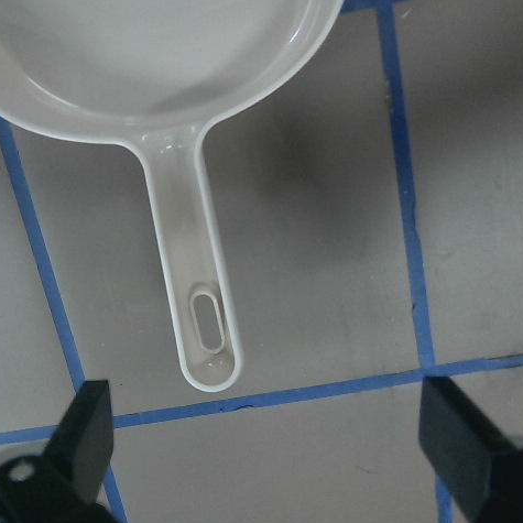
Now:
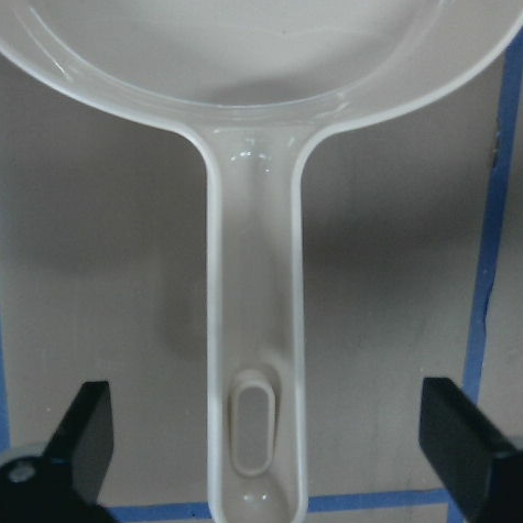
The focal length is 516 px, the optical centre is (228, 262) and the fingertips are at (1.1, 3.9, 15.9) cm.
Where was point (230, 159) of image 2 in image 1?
[159, 153]
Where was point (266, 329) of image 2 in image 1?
[202, 259]
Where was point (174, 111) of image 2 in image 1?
[120, 129]
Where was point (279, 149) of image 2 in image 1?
[187, 139]
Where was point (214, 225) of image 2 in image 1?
[152, 202]
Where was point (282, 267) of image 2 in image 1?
[201, 219]
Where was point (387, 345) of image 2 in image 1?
[339, 262]
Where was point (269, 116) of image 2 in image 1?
[189, 114]
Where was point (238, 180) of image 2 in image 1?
[167, 166]
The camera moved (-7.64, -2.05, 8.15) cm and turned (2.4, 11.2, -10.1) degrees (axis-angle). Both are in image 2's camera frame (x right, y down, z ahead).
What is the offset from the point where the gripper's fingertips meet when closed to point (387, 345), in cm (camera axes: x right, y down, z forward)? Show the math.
Match in image 1: (339, 262)
Lens distortion: small
Corrected for the turn = (339, 262) rotated by (-2.4, -11.2, 10.1) degrees = (233, 294)
Shift in x = 233 - 387 = -154 px
Pixels from centre = 233 - 228 = 5 px
Depth = (focal length * move right - pixels from centre * move ahead) / shift = (516 * (-7.64) - 5 * 8.15) / (-154) = (-3942.24 - 40.75) / (-154) = -3982.99 / (-154) = 25.9 cm
Right of the camera = (x - centre x) * depth / focal length = (387 - 228) * 25.9 / 516 = 8.0 cm
Down from the camera = (y - centre y) * depth / focal length = (345 - 262) * 25.9 / 516 = 4.2 cm
From the fingertips = (right, down, depth) - fingertips = (8.0, 4.2, 25.9) - (1.1, 3.9, 15.9) = (6.9, 0.3, 10.0) cm
Would the fingertips close on that exact spot? no
